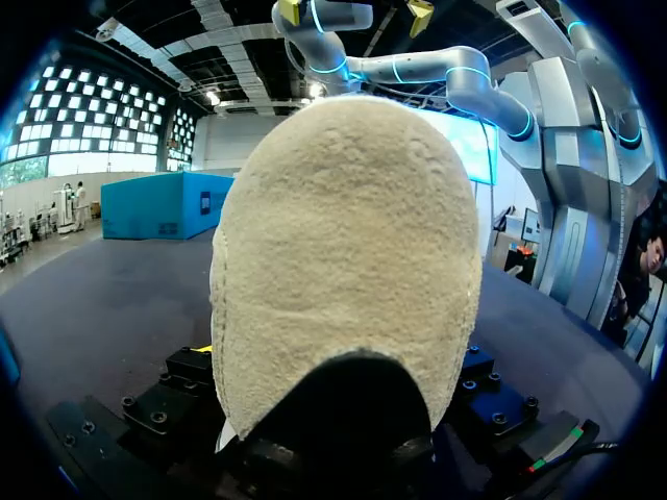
[request] what is distance of pixel 186,101 to the camera
[reply] 4.11 metres.
[request] Is pixel 499,244 at less than 0.9 metres from the camera?
[reply] No.
[request] How far does the camera sit from pixel 214,111?
[reply] 5.11 metres.
[request] Estimate the distance that separates pixel 186,101 and pixel 203,98.
[reply] 0.58 metres.
[request] Which one is farther, camera-wise: pixel 372,226 or pixel 203,98?
[reply] Pixel 203,98.
[request] Can you tell how far pixel 268,76 is from the camera?
[reply] 3.88 metres.
[request] What is the depth value of pixel 445,327?
[reply] 0.05 metres.
